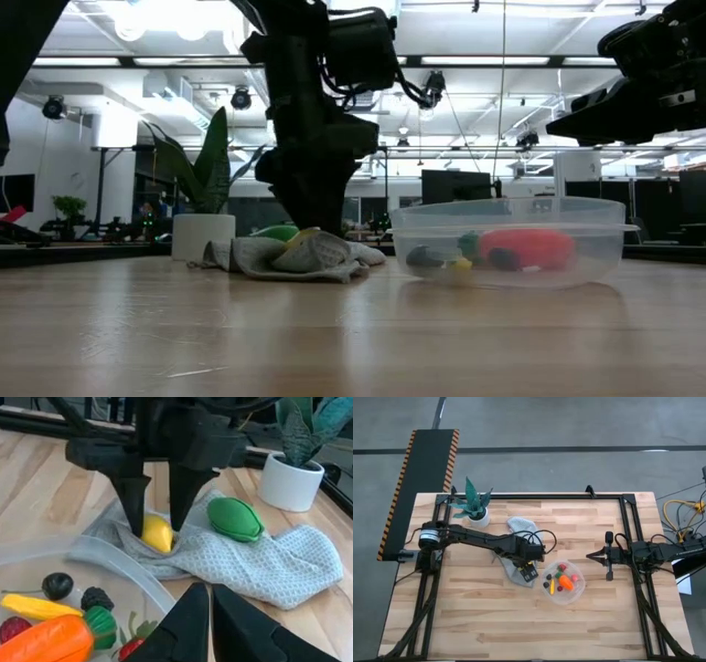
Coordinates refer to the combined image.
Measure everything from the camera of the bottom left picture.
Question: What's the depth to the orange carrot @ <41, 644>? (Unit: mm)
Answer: ~196 millimetres

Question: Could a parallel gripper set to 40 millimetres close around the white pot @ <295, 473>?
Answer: No

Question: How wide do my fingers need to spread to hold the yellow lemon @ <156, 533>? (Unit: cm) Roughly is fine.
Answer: ~3 centimetres

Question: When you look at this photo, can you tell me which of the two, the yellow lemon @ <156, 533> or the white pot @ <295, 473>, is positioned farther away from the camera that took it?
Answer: The white pot

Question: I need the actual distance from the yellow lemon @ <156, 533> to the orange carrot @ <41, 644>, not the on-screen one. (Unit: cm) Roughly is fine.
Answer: ~20 centimetres

